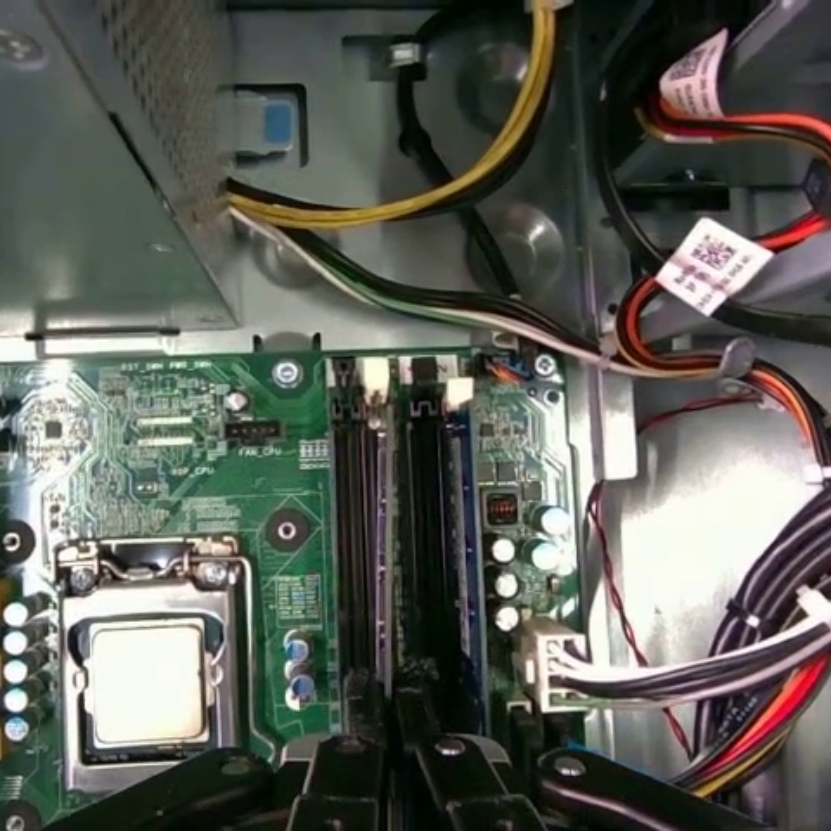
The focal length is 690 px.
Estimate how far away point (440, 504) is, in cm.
17.6
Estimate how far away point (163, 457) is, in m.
0.190
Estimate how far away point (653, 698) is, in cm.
15.0
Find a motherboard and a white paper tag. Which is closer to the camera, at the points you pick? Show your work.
Motherboard: at (80, 575), depth ≈ 18.5 cm
White paper tag: at (715, 260), depth ≈ 12.2 cm
Depths: 12.2 < 18.5
Answer: white paper tag
